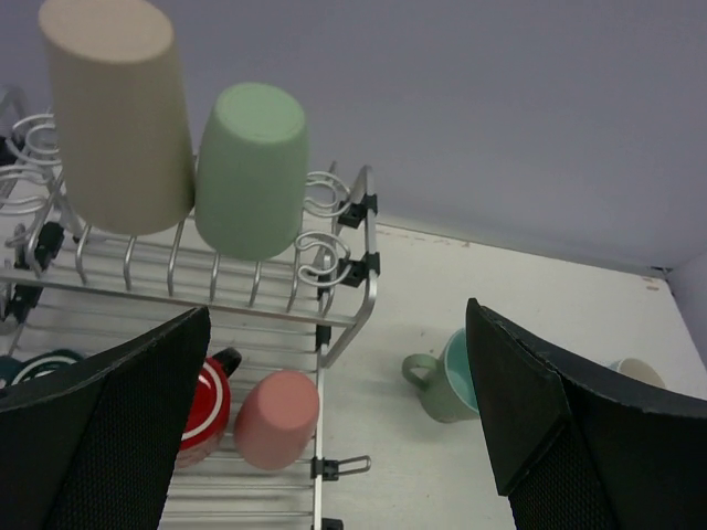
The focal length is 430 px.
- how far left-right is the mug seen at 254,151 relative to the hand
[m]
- Looks like 0.051 m to the left.
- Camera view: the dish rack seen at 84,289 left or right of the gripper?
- The dish rack seen at 84,289? left.
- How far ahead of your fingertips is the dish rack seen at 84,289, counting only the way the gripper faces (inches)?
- Close to 4.4 in.
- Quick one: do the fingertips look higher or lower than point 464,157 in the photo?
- In the photo, the fingertips appear lower than point 464,157.
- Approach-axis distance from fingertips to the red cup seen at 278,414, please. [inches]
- Roughly 2.5 in.
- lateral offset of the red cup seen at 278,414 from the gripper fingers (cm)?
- 5.8 cm to the left, more or less.
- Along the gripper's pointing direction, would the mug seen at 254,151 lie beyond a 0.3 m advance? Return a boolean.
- False
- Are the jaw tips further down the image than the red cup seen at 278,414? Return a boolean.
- False.
